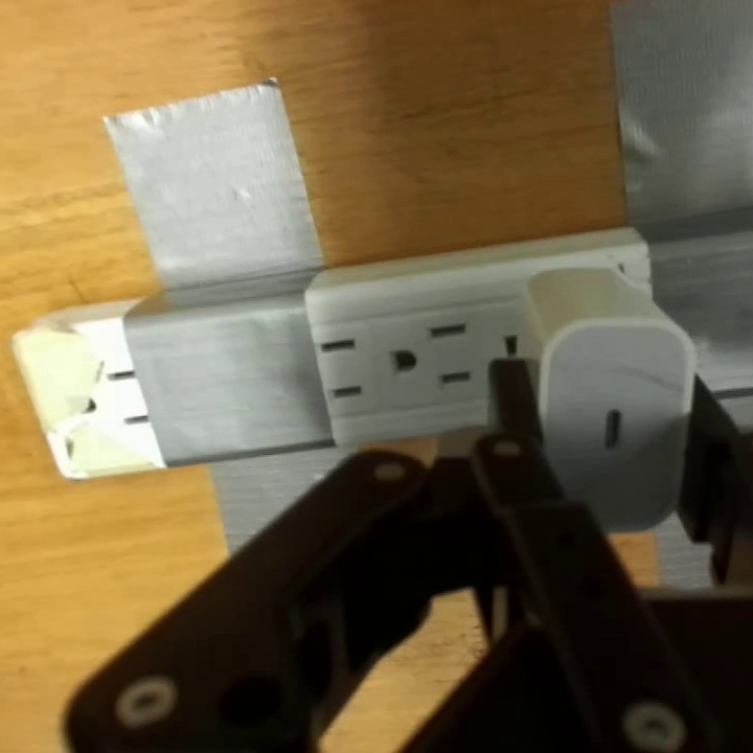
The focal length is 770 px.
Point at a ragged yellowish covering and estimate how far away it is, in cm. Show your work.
Pixel: (58, 371)
Edges: (35, 328), (113, 473)
Apparent span = √((113 - 35)² + (473 - 328)²) = 165 px
Physical span ≈ 4.2 cm
Depth = focal length · physical span / apparent span = 770 · 4.2 / 165 = 19.6 cm
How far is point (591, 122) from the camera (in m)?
0.20
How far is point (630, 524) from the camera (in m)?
0.15
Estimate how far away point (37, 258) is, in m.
0.21
